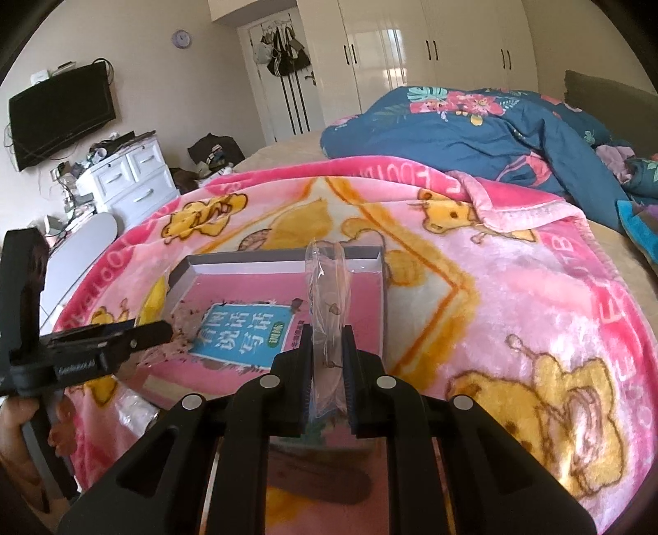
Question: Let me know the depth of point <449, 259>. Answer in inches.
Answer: around 12.1 in

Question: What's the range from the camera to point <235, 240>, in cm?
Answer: around 44.6 cm

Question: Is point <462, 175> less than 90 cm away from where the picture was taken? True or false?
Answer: true

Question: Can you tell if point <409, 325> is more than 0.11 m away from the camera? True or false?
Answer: true

